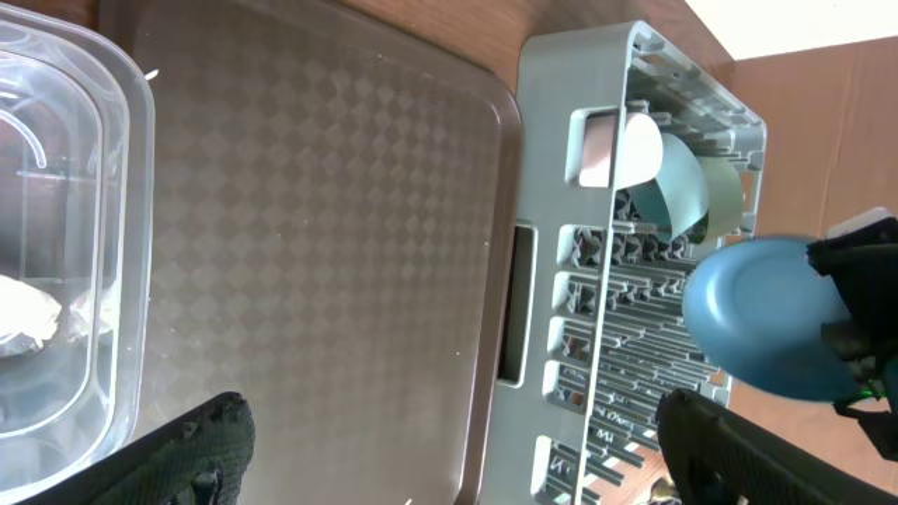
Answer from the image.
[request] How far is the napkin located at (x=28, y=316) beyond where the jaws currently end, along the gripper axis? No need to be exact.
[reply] Close to 8 centimetres.
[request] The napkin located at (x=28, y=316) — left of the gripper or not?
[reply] yep
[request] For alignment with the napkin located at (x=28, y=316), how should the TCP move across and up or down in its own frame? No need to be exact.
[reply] Shift 17 centimetres to the left and 3 centimetres down.
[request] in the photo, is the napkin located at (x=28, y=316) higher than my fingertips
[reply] Yep.
